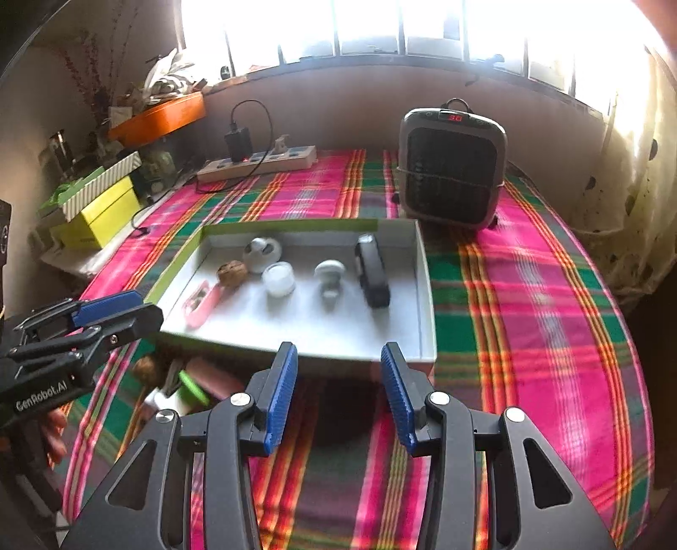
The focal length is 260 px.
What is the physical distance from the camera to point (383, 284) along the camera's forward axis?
0.192m

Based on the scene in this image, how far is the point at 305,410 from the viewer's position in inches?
6.25

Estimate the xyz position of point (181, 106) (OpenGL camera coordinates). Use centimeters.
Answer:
(-36.0, 41.3, -42.2)

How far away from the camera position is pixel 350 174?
411 mm

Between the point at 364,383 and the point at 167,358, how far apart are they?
0.542 feet

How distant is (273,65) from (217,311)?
613mm

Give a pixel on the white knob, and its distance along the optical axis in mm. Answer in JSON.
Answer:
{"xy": [330, 271], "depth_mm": 217}

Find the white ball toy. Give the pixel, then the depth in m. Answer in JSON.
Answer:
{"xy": [262, 248], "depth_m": 0.248}

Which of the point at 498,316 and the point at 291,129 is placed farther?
the point at 291,129

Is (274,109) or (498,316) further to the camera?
(274,109)

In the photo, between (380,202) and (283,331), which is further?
(380,202)

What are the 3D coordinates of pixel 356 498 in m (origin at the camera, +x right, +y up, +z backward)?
(0.012, -0.126, -0.115)

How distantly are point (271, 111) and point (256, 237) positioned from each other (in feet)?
1.428

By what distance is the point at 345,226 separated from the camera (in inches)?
9.80

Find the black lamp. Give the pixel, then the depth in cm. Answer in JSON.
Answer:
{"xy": [372, 271], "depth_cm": 20.3}

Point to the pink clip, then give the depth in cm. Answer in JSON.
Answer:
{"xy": [199, 303], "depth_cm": 21.7}

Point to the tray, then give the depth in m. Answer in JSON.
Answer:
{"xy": [425, 292], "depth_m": 0.179}

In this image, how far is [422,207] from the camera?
27.1 cm

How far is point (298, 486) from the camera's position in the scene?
0.400ft

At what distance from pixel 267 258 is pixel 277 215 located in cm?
10.2

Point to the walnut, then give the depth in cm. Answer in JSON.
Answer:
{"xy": [232, 273], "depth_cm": 22.6}

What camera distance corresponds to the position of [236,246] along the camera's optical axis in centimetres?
28.6

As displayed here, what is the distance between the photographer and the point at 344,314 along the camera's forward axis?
20.9 cm
